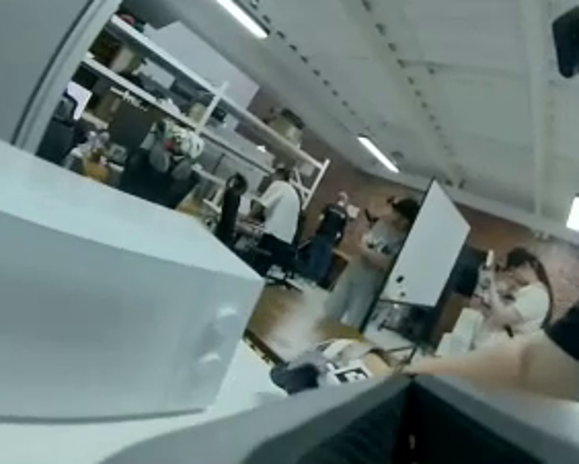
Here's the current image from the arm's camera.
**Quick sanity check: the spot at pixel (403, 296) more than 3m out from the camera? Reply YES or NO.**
NO

